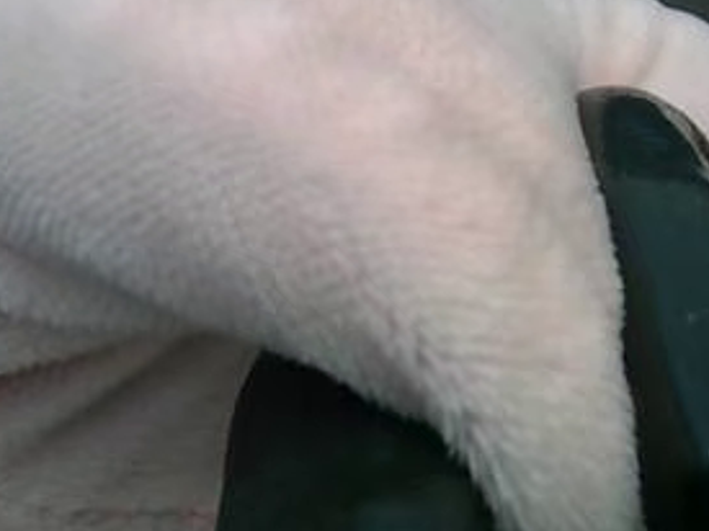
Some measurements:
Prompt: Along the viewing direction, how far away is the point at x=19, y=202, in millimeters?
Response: The depth is 62 millimeters.

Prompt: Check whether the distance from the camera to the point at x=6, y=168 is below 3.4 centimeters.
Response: No

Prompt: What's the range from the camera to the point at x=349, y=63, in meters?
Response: Somewhere near 0.060 meters.

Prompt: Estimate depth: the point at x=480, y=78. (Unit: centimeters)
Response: Its depth is about 6.3 centimeters.

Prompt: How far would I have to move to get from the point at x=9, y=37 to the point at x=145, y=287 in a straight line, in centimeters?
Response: Roughly 1.8 centimeters in a straight line.

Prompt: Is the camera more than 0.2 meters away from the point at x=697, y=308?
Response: No

